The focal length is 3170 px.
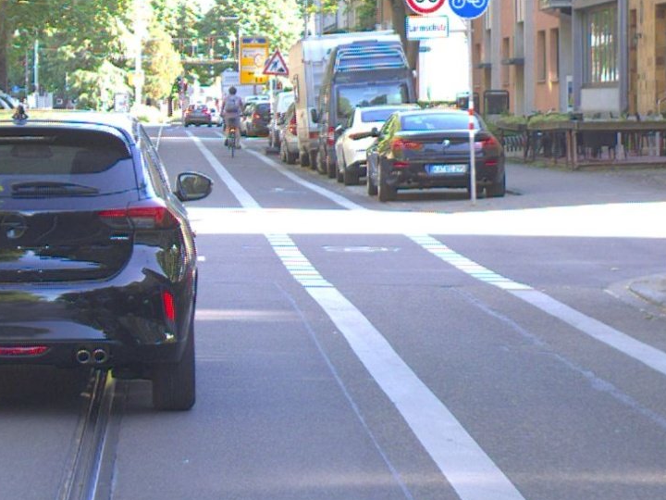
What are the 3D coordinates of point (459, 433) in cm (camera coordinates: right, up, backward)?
(59, -85, -1488)

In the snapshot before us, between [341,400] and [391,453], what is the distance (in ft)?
7.95

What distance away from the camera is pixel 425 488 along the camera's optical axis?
12.8 meters

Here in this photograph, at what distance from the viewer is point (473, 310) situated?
24.1 meters

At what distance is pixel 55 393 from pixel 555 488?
100 inches

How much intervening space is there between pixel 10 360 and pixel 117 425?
124cm

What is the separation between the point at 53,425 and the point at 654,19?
57.8m

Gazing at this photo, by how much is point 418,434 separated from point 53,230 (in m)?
2.01

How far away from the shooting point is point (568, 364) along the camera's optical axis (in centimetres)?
1935

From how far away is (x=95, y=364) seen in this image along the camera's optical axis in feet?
47.5

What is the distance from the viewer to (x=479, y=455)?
1408cm

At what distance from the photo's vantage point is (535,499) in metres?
12.6

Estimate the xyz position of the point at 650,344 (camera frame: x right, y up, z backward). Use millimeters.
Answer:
(2085, -618, -20977)

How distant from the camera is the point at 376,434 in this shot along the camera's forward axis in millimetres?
14796

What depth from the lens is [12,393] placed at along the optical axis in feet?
46.6

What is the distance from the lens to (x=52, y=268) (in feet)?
47.2

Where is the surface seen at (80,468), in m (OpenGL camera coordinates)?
(-1.06, -0.91, -13.34)

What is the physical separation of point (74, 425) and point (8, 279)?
101cm
